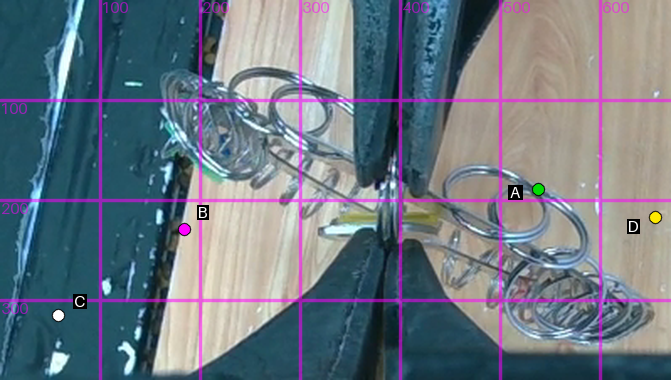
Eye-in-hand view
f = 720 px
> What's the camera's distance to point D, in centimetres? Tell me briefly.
Approximately 36.6cm.
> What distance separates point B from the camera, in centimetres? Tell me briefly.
I'd estimate 38.0cm.
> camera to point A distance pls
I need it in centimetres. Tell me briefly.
37.2cm, roughly.
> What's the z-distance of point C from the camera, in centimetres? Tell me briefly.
Approximately 37.8cm.
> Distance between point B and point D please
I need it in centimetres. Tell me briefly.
Estimated: 24.5cm.
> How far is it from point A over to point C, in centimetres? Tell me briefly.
25.2cm or so.
